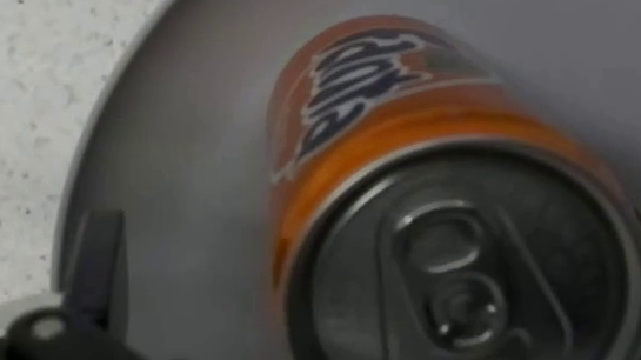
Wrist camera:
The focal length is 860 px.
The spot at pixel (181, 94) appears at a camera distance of 8.8 in.
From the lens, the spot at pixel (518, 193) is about 5.4 in away.
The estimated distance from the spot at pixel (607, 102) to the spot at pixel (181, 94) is 4.3 in.
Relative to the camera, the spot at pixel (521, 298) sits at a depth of 5.6 in.
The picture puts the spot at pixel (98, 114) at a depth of 8.4 in.
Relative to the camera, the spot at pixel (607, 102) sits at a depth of 9.3 in.
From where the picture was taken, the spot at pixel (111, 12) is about 8.5 in away.
